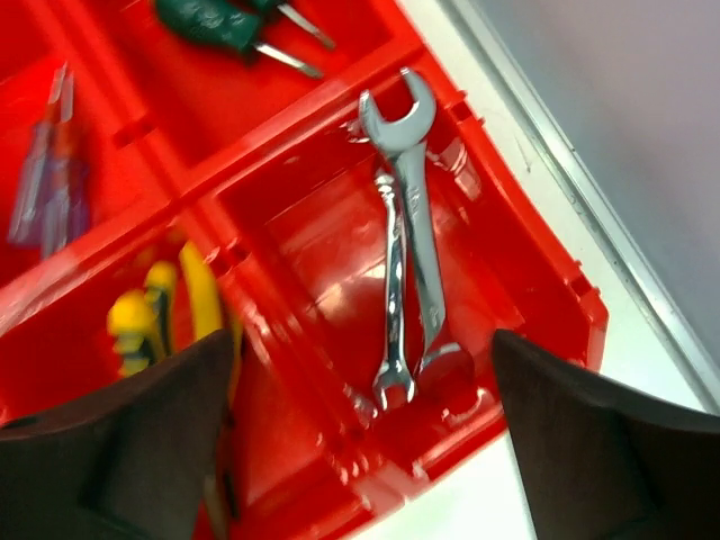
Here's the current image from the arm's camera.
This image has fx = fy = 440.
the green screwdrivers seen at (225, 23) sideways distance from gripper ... left 70 mm
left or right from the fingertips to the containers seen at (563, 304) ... right
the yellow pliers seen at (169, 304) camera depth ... 203 mm
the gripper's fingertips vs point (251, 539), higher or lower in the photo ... higher
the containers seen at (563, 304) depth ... 195 mm
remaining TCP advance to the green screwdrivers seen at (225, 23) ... 171 mm
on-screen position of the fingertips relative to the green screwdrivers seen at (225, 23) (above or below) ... below
